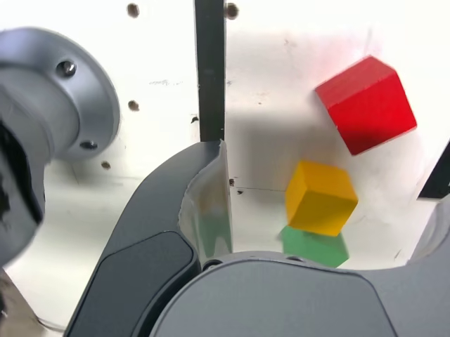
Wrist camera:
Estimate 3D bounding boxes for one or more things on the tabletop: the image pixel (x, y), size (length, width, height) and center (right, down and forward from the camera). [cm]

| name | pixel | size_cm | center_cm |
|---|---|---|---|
| red cube | [367, 102] | [4.1, 4.0, 3.9] | [8.8, -4.2, 17.6] |

